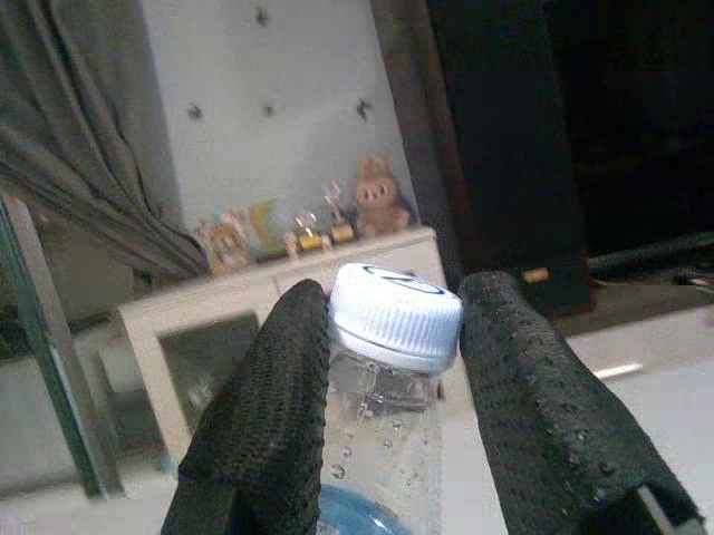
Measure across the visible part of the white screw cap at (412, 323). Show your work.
Real size ≈ 2.8 cm
Edges: (330, 302), (459, 335)
Apparent size = √((459 - 330)² + (335 - 302)²) = 133 px
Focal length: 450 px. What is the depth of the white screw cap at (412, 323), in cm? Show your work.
Depth = focal length × real size / apparent size = 450 × 2.8 / 133 = 9.5 cm
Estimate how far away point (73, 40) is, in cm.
111.3
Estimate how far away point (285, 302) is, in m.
0.092
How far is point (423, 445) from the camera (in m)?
0.105
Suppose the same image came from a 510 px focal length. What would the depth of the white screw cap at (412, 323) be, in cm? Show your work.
Depth = focal length × real size / apparent size = 510 × 2.8 / 133 = 10.7 cm
